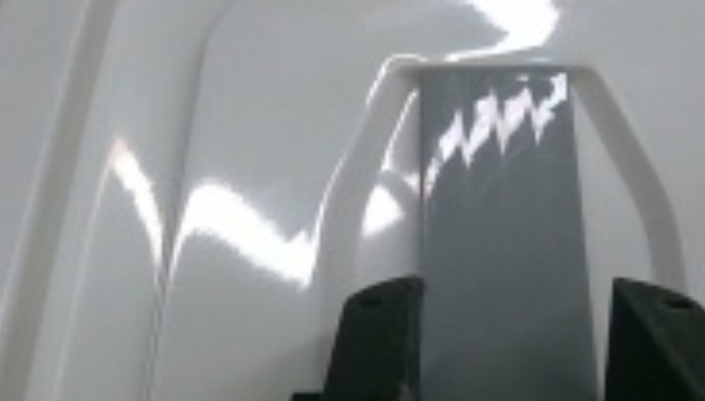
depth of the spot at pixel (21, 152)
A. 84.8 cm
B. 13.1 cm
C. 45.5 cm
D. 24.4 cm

B.

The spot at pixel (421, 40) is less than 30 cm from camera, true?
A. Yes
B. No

A.

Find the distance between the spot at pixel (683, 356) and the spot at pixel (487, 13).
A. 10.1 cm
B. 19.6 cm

A.

